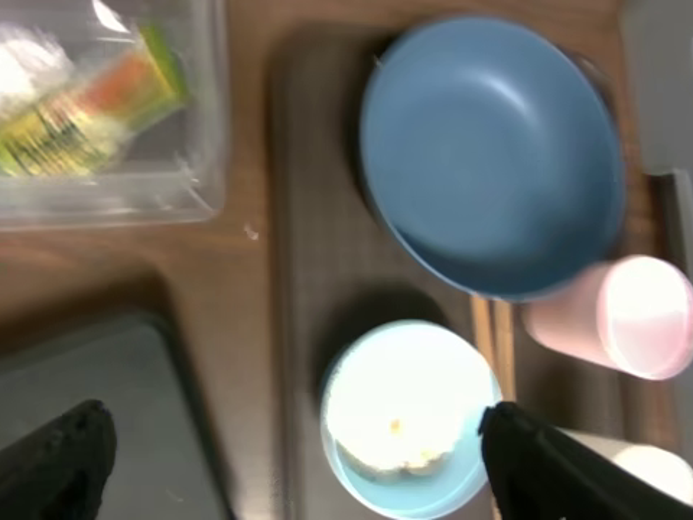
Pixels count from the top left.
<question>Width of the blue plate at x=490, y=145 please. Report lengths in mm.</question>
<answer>187 mm</answer>
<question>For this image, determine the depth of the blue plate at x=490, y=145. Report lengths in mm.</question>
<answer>374 mm</answer>
